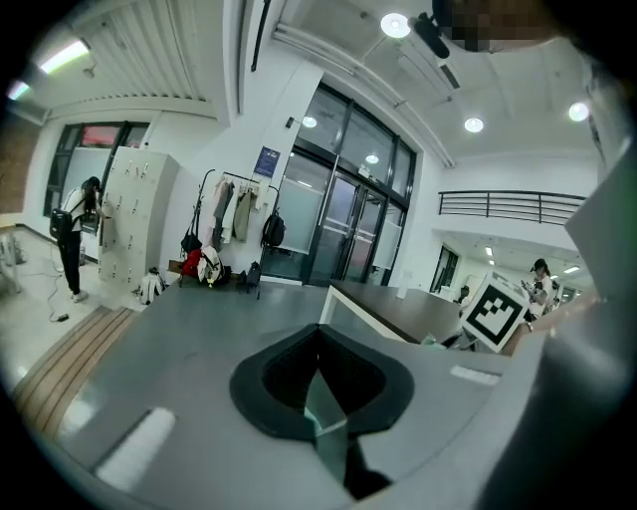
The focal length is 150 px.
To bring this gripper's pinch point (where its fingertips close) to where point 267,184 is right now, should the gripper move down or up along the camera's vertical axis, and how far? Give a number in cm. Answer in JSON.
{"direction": "up", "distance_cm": 98.3}

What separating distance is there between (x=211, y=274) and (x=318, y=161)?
8.665ft

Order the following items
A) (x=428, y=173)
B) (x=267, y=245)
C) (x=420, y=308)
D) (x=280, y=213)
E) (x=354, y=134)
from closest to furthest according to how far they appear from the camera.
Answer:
(x=420, y=308) → (x=267, y=245) → (x=280, y=213) → (x=354, y=134) → (x=428, y=173)

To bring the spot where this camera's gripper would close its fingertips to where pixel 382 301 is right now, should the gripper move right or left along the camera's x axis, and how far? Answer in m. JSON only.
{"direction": "right", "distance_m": 0.329}

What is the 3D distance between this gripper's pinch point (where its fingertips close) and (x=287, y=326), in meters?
1.595

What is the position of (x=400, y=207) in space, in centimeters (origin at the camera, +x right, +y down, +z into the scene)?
(233.5, -125.9, 388.4)

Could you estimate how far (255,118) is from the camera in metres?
1.793

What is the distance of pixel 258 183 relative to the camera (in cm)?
185.2

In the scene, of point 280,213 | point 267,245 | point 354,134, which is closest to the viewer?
point 267,245

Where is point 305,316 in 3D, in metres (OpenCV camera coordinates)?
(-0.169, 0.813, 1.803)

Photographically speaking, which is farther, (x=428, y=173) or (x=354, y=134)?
(x=428, y=173)

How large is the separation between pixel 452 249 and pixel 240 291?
7.987 m

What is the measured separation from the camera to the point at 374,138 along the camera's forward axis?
3.144m

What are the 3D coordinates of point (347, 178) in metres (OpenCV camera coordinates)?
(0.627, -1.563, 2.998)

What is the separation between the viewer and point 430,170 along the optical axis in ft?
12.449

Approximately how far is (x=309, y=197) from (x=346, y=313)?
2.144 metres

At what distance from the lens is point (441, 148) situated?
131.60 inches

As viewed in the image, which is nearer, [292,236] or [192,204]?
[192,204]

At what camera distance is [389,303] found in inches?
28.75

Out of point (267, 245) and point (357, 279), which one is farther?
point (357, 279)

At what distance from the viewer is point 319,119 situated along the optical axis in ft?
8.132

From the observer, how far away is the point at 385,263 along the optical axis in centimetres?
402.6

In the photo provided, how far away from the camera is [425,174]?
145.27 inches

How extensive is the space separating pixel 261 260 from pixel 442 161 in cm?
633.3

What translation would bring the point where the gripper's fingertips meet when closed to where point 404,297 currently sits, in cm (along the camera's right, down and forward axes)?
(57.5, 25.5, 80.6)

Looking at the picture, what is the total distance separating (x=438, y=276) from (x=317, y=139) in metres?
6.967

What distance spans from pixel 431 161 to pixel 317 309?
5.527 m
